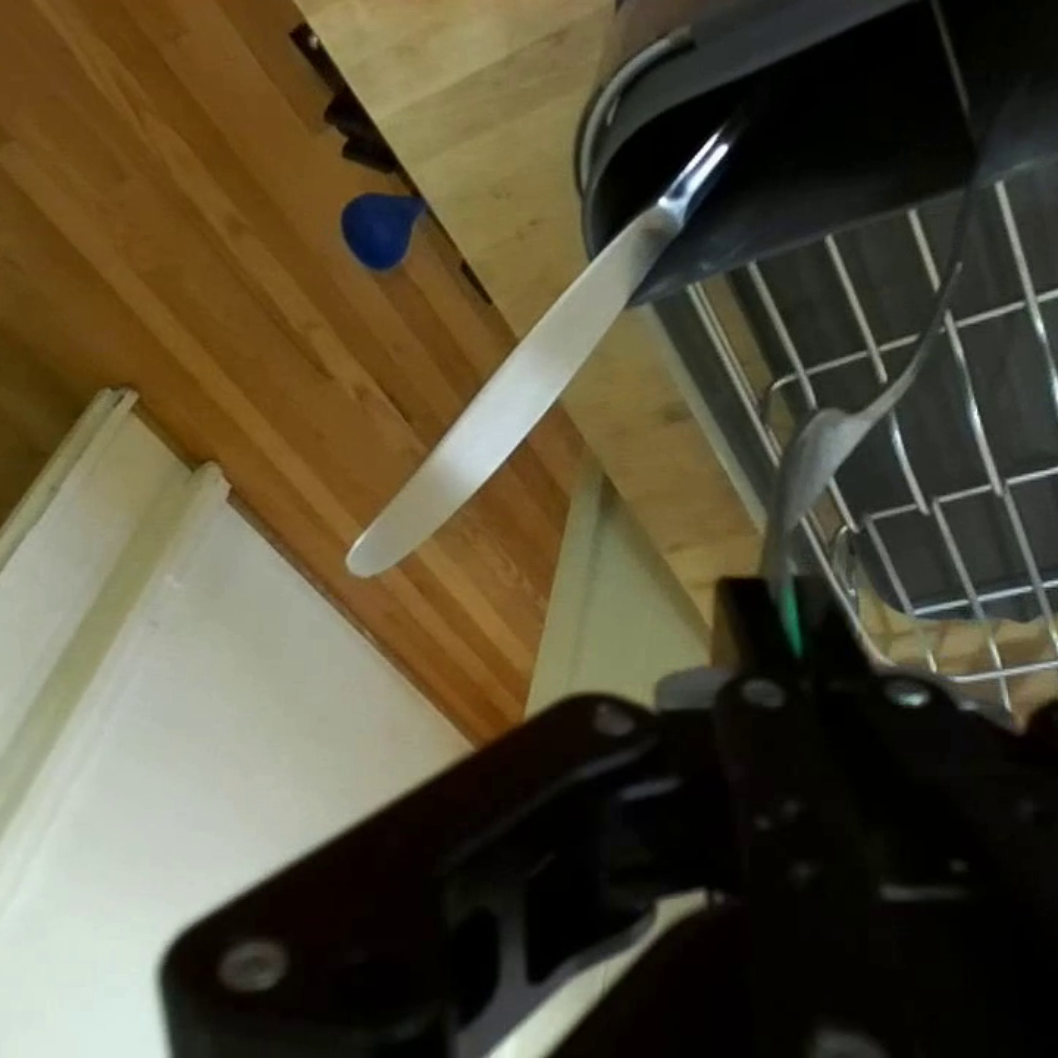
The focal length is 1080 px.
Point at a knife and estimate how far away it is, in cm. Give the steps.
Position in the image: (519, 385)
Opposite edges: (366, 576), (739, 133)
Span in pixels = √((739 - 366)² + (576 - 133)²) = 579 px
Physical span ≈ 16.6 cm
Depth = focal length · physical span / span in pixels = 1080 · 16.6 / 579 = 31.0 cm
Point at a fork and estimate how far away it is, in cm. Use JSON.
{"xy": [825, 437], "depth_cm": 18.4}
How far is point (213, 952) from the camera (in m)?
0.09
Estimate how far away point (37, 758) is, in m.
1.46
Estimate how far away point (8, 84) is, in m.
1.45
